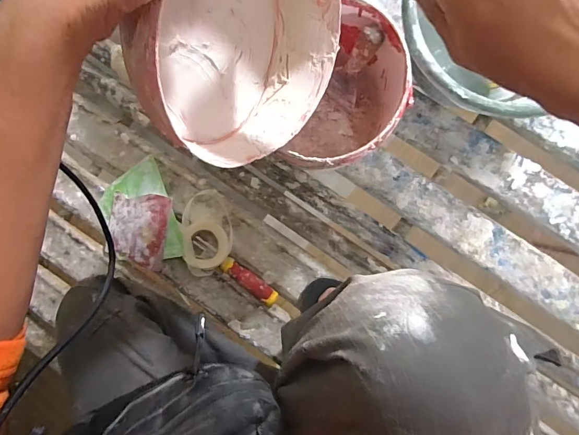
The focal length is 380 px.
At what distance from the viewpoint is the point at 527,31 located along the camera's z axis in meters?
0.216

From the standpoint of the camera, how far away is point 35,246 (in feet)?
0.706

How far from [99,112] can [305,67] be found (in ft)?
1.396

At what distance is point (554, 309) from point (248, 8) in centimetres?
58.3

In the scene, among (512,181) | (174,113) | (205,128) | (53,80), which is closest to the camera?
(53,80)

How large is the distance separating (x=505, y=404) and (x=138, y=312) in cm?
43.1

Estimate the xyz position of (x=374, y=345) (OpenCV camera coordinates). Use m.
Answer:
(0.042, 0.065, 0.197)

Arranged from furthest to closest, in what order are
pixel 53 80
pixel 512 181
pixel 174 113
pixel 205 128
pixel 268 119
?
pixel 512 181, pixel 268 119, pixel 205 128, pixel 174 113, pixel 53 80

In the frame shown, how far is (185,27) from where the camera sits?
296 millimetres

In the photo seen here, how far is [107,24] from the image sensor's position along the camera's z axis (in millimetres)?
201

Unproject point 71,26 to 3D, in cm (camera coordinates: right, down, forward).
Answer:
(-10.7, -9.4, 17.5)

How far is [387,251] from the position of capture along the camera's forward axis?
0.590 m

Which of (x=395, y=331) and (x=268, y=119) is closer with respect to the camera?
(x=395, y=331)

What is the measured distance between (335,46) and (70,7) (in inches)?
10.57

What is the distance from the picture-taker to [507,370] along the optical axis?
200 millimetres

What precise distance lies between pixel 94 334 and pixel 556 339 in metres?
0.660

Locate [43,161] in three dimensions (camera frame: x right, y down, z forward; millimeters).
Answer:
(-139, -31, 199)

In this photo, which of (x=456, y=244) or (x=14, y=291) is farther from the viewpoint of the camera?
(x=456, y=244)

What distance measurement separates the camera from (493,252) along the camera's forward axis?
588mm

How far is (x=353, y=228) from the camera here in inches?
23.26

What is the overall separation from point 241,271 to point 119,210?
232 millimetres

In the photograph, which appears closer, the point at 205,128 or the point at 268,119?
the point at 205,128

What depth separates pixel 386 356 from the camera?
0.192 meters
